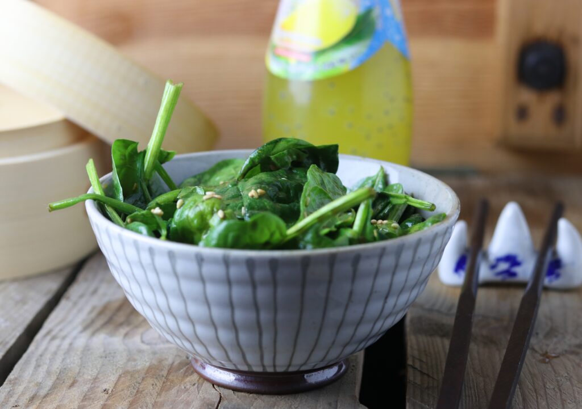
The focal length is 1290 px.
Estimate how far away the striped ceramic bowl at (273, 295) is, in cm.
34.4
